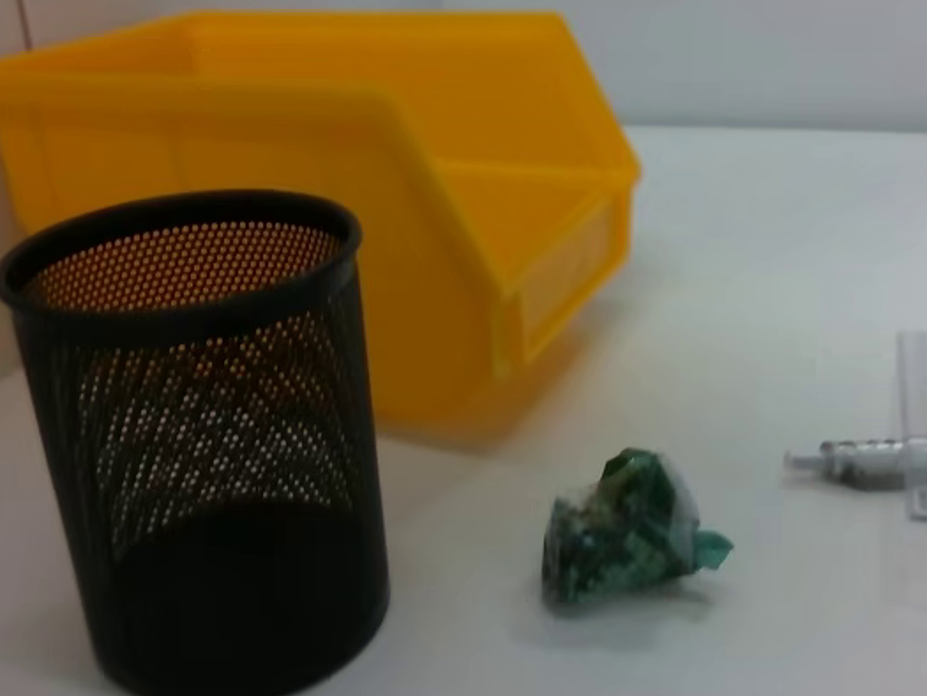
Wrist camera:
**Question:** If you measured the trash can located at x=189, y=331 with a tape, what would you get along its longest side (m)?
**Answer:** 0.130 meters

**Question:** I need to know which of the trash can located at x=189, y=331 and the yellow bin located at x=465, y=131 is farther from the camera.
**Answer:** the yellow bin

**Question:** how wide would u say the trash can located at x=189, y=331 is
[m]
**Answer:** 0.075 meters

